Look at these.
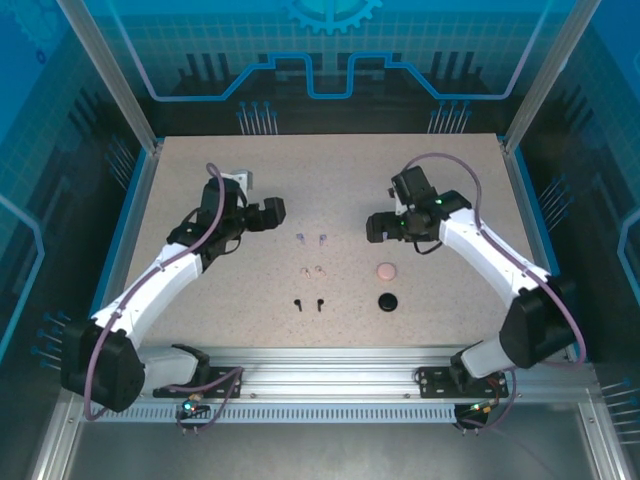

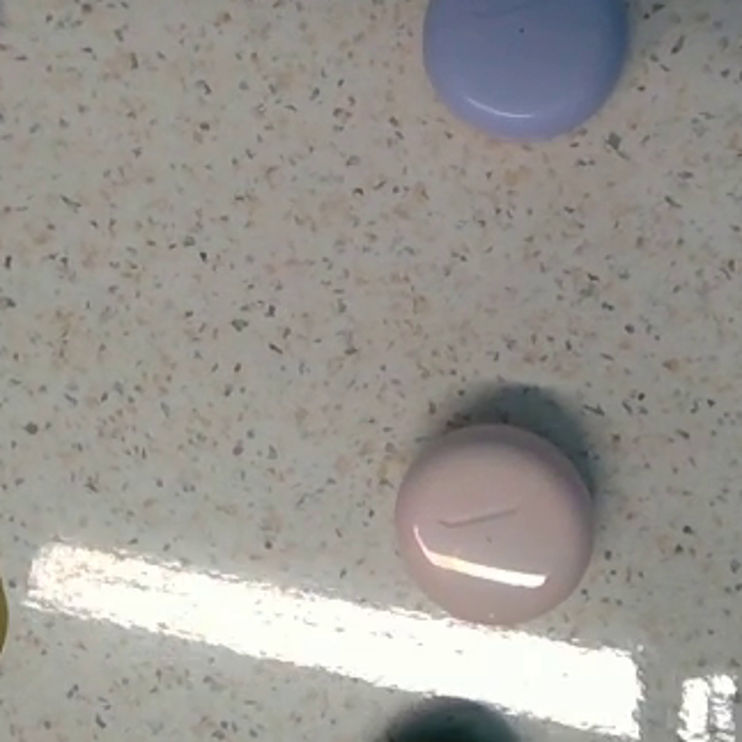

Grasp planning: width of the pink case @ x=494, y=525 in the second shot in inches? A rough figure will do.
Approximately 2in.
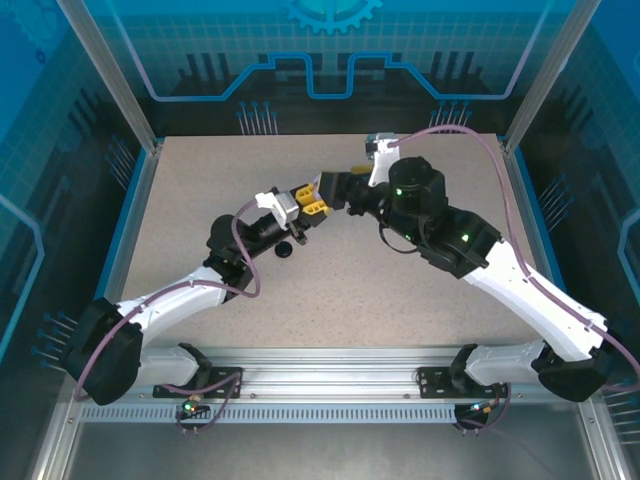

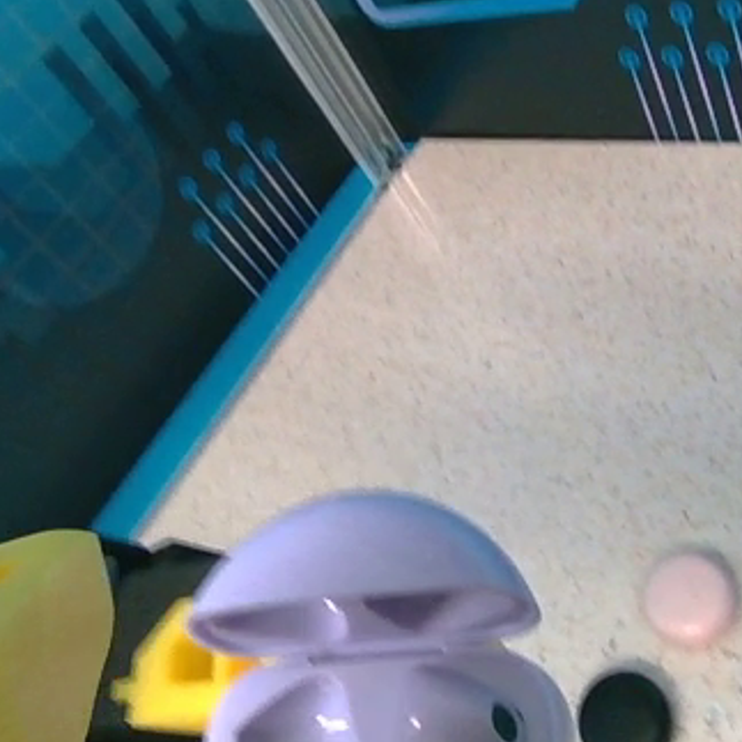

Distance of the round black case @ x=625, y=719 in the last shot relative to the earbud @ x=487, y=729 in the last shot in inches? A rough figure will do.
Approximately 15in.
